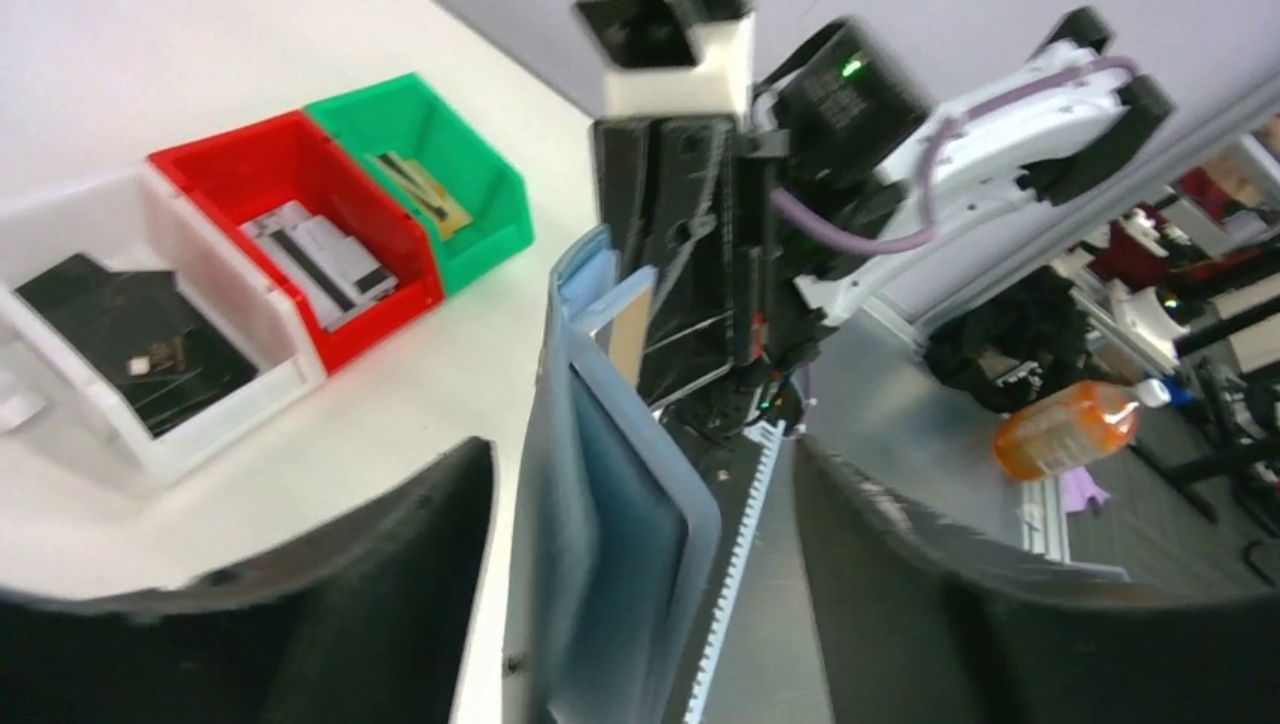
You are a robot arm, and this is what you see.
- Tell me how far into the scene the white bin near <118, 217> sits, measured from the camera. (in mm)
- 437mm.
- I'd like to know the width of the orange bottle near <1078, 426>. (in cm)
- 9.3cm.
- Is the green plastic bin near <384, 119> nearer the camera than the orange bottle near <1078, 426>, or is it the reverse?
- The green plastic bin.
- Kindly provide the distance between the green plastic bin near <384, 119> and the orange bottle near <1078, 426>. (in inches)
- 33.5in.
